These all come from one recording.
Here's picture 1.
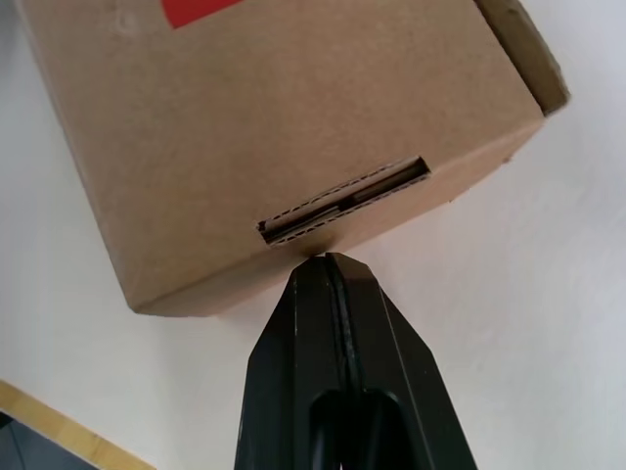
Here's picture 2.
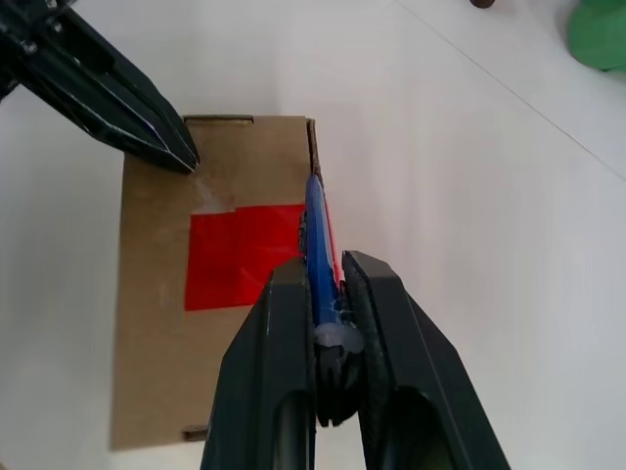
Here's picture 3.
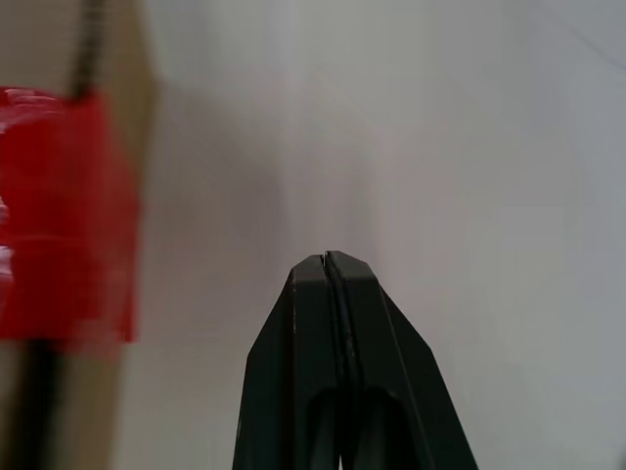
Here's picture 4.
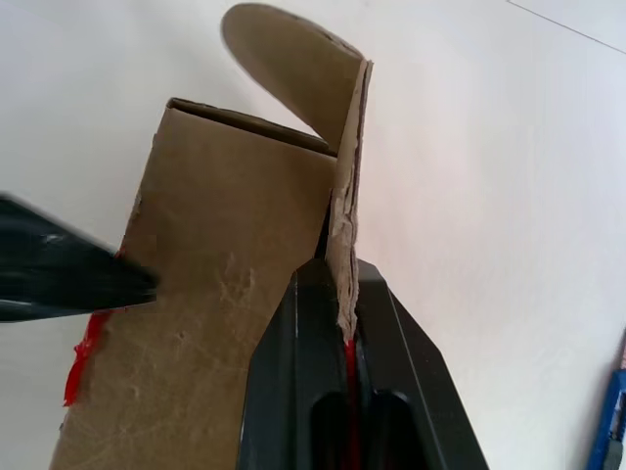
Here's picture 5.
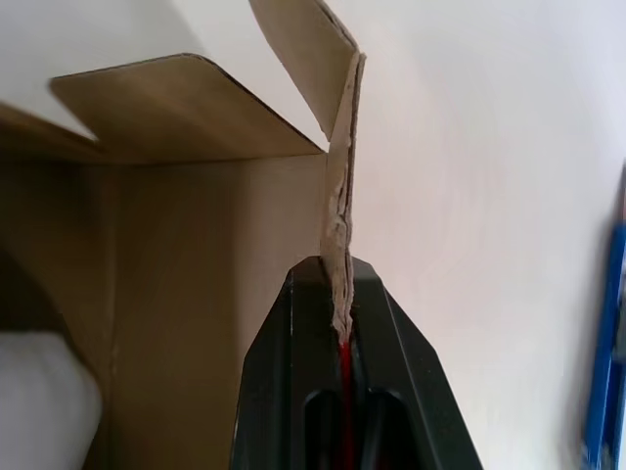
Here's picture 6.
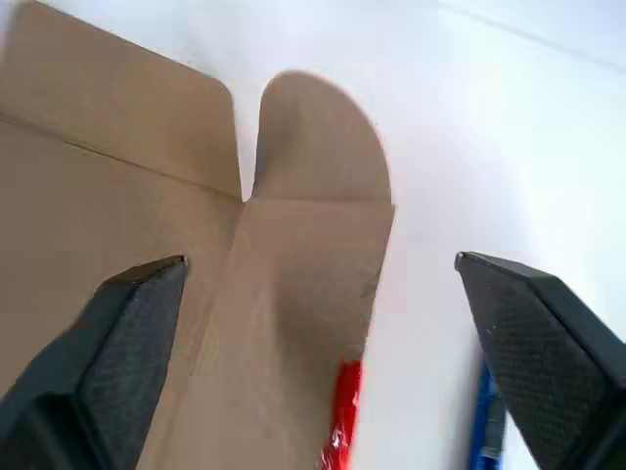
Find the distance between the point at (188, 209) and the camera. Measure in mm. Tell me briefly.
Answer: 182 millimeters or so.
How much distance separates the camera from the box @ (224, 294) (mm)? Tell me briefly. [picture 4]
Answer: About 102 millimeters.
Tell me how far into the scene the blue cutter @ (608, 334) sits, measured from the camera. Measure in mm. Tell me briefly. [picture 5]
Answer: Depth: 170 millimeters.
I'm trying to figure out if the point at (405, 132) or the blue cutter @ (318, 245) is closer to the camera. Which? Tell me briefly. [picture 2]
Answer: the blue cutter @ (318, 245)
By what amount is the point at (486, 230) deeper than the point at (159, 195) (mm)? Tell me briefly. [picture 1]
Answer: Close to 59 millimeters.
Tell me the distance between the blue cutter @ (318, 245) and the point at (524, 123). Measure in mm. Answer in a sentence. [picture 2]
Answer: That's roughly 275 millimeters.
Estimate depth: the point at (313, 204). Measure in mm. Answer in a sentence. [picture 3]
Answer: It's roughly 140 millimeters from the lens.
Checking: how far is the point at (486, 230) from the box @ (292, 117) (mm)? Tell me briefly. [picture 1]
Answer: 88 millimeters or so.
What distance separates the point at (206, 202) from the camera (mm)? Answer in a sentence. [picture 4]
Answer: I'd estimate 104 millimeters.
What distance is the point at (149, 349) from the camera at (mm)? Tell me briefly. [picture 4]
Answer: Around 98 millimeters.
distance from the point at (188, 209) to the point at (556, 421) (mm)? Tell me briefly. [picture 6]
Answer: approx 160 millimeters
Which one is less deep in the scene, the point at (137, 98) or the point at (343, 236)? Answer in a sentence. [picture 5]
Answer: That's the point at (343, 236).
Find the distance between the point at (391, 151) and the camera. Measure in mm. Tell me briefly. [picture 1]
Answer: Approximately 74 millimeters.
